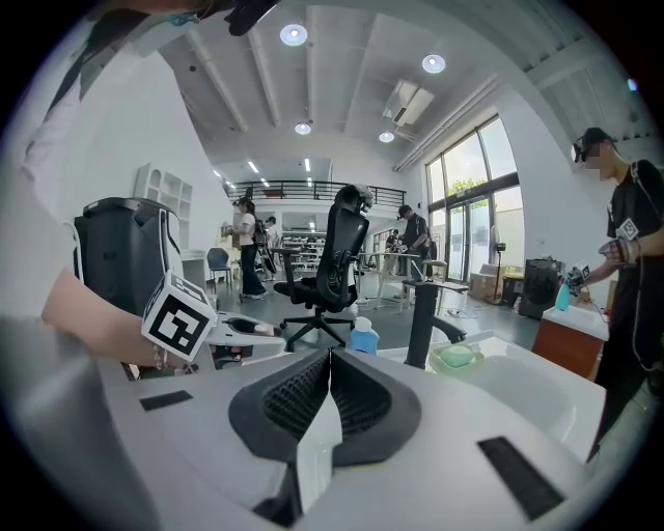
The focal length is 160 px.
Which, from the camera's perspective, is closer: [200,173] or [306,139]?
[200,173]

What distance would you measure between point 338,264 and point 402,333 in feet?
3.184

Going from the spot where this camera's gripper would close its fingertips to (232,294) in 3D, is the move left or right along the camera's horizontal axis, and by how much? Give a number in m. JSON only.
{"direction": "left", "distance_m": 1.805}

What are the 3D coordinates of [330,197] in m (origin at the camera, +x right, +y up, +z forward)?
(-0.096, 2.842, 5.984)

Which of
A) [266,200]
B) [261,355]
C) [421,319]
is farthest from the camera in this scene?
[266,200]

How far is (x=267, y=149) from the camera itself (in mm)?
5106

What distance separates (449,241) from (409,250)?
12.346 feet

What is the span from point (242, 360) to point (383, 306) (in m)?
2.233

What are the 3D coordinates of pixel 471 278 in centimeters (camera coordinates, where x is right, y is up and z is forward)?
(314.3, -23.7, 286.3)

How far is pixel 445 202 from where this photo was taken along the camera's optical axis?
444.7 centimetres

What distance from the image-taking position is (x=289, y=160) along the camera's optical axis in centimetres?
553.5

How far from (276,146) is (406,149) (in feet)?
17.416

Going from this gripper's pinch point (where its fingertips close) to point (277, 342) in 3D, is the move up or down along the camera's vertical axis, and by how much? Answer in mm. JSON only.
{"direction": "down", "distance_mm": 60}

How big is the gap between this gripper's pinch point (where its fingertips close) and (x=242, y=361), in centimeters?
15.5

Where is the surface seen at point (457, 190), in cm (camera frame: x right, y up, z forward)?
(395.5, 248.1, 391.3)

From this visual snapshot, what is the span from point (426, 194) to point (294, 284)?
6449 millimetres

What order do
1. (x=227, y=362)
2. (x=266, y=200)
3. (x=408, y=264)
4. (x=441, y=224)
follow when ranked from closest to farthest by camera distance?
(x=227, y=362)
(x=408, y=264)
(x=441, y=224)
(x=266, y=200)

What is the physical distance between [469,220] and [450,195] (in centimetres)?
112.7

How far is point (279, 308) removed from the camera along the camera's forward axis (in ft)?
6.839

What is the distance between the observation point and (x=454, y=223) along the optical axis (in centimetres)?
425.0

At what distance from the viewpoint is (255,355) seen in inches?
7.50

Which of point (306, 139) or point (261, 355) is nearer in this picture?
point (261, 355)

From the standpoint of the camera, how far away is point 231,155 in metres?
4.949

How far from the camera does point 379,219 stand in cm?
652.5

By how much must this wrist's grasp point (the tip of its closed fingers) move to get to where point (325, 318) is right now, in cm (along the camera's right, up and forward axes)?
(-6.4, -42.8, 132.9)

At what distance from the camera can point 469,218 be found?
3.651 metres

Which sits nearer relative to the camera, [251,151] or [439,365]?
[439,365]
